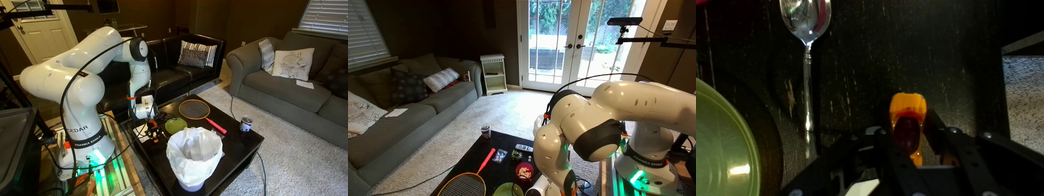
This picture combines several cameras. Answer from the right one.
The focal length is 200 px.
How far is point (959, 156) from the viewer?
0.095m

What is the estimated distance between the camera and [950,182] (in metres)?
0.087

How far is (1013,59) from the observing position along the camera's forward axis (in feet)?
2.024

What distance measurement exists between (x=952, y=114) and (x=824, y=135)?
12.0cm

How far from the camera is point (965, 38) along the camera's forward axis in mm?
189

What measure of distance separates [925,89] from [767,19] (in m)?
0.157

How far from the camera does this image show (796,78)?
18.0 centimetres

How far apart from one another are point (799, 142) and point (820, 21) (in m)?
0.107

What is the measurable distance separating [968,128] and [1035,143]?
1.971ft

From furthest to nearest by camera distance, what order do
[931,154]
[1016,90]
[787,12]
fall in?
[1016,90]
[931,154]
[787,12]

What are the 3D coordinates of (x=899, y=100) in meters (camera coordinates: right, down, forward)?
(0.022, 0.001, 0.160)

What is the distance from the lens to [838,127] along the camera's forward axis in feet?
0.594

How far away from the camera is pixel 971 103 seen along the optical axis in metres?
0.189

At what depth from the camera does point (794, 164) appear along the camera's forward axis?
179mm

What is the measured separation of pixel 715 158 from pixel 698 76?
73 millimetres

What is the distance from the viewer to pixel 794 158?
0.179 m

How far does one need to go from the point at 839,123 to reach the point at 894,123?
0.051 metres

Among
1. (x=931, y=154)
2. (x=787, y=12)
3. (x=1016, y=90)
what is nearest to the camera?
(x=787, y=12)

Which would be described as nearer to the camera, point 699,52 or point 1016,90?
point 699,52

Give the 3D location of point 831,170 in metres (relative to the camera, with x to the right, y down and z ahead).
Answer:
(-0.018, 0.033, 0.093)

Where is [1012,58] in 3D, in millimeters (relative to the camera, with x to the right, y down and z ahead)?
(436, -125, 617)

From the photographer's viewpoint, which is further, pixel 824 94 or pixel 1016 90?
pixel 1016 90
